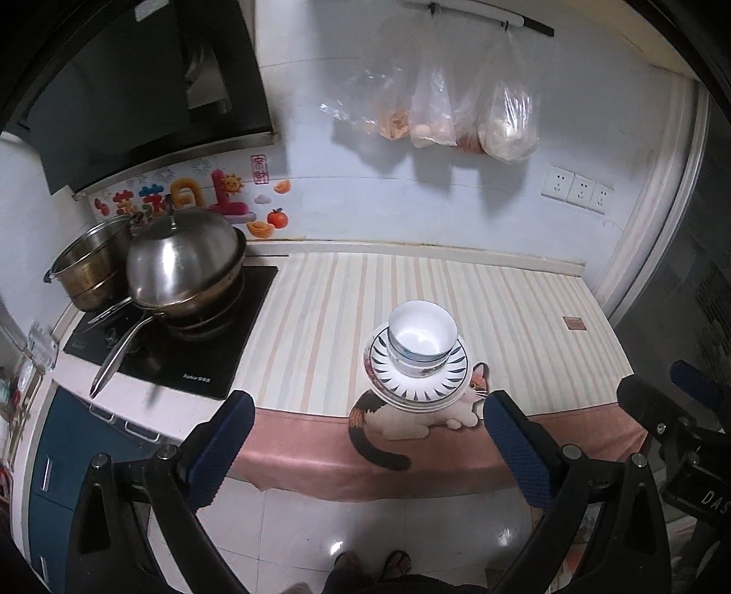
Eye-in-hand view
Input: What is the depth value of pixel (270, 281) (centimeters)? Round it. Tell me briefly.
Output: About 70 centimeters.
Input: what depth is the plates @ (419, 383) at
Answer in centimeters. Round it. Tell me briefly.
Output: Looks like 47 centimeters.
Input: I'm wondering how far the plates @ (419, 383) is from pixel (245, 171). Answer in centimeters. Round it. Tell me briefly.
Output: The distance is about 65 centimeters.
Input: What's the depth of pixel (316, 305) in this frame (centimeters)? Round it. Tell me briefly.
Output: About 64 centimeters from the camera.
Input: Depth check: which is nearer the camera, the table @ (411, 293) or the black hob @ (183, 352)? Tell me briefly.
Output: That's the black hob.
Input: How far does the camera sit from pixel (384, 198) (centimeters)? Round it. Tell me briefly.
Output: Roughly 67 centimeters.
